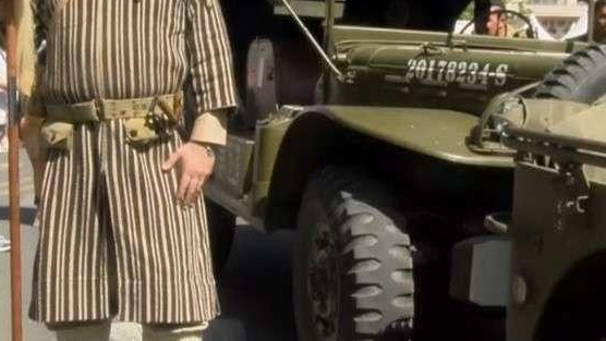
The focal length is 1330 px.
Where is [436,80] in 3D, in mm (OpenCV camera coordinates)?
(566, -384, 5630)

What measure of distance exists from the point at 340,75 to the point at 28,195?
6813 millimetres

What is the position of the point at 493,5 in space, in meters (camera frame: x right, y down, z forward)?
(1.17, -1.01, 8.14)

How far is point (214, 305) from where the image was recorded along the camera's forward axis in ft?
14.8

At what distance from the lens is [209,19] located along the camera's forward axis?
14.5 feet

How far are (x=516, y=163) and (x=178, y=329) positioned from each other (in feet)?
4.29

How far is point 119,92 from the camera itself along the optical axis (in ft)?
14.3

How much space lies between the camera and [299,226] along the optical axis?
5549 mm

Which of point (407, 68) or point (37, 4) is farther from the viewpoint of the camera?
point (407, 68)

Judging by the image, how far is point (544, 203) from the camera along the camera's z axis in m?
3.61

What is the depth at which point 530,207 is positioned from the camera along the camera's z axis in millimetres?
3694

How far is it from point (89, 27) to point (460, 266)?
144 centimetres

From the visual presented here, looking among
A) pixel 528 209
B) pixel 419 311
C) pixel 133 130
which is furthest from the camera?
pixel 419 311

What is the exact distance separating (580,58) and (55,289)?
6.43 ft

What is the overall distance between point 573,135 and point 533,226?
0.33 metres

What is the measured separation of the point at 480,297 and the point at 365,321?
88 centimetres

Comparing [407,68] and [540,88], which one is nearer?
[540,88]

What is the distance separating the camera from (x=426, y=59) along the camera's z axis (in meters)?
5.79

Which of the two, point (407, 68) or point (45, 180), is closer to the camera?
point (45, 180)

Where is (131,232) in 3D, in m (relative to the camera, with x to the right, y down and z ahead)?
(-0.56, 0.20, 4.36)

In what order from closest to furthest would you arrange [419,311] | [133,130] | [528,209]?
[528,209] → [133,130] → [419,311]

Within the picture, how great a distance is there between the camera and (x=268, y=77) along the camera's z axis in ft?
24.0

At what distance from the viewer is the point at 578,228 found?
134 inches
